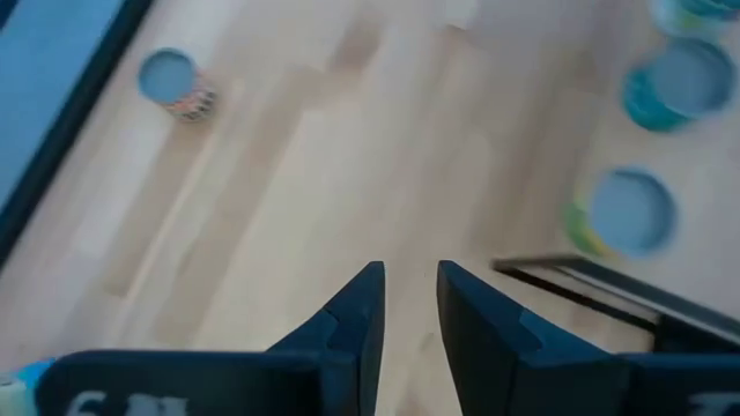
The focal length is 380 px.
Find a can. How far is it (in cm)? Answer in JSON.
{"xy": [679, 86], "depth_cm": 27.8}
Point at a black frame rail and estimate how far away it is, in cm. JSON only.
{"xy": [689, 339], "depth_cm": 38.9}
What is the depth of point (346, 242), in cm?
43.3
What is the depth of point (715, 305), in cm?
27.6
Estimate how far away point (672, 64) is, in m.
0.280
